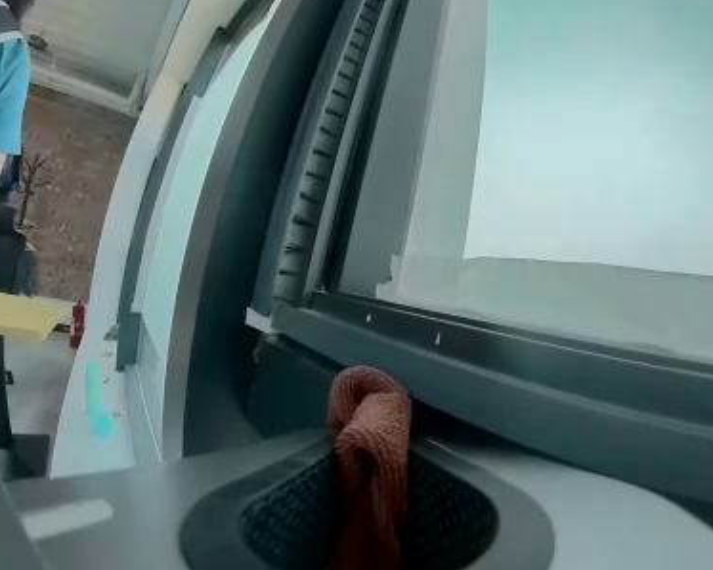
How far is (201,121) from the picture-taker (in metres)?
1.183

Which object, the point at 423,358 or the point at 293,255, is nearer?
the point at 423,358

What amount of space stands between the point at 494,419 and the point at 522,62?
9.09 inches

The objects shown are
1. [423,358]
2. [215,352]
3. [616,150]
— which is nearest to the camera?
[423,358]

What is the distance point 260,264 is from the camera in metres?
0.172

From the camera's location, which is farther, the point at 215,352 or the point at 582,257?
the point at 215,352

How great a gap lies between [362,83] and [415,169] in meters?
0.072

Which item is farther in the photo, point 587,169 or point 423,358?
point 587,169

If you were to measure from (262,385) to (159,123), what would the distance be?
2.988 m

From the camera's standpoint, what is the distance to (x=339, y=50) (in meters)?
0.162

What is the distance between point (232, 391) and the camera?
0.178 metres

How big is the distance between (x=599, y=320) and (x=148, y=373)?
148.9 cm

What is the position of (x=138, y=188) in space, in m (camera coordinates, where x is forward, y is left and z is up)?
(2.071, 1.838, 0.806)

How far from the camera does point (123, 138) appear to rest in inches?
101.69

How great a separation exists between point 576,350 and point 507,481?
4.4 centimetres

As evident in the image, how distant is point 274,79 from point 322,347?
178mm

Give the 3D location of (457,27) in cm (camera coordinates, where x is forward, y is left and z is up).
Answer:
(20.1, -8.8, 23.4)

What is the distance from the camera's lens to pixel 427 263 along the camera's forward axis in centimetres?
19.1

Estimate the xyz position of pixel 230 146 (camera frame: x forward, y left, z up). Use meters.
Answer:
(0.178, 0.086, 0.094)

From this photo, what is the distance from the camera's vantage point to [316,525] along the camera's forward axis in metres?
0.078

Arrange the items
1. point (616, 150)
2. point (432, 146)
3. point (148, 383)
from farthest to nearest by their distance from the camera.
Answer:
point (148, 383)
point (432, 146)
point (616, 150)

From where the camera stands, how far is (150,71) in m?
2.178

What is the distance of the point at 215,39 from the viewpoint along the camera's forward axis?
4.866ft
